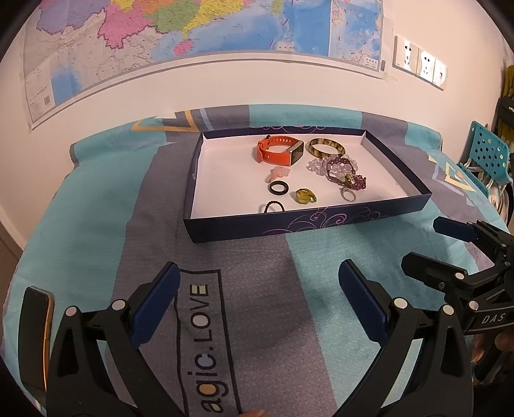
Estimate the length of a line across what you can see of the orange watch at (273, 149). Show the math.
Actual size ≈ 6.6 cm
Edges: (257, 148), (303, 152)
Size in the image = √((303 - 257)² + (152 - 148)²) = 46 px
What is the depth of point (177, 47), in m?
0.247
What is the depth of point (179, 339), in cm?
11.1
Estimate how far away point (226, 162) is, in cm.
26.9
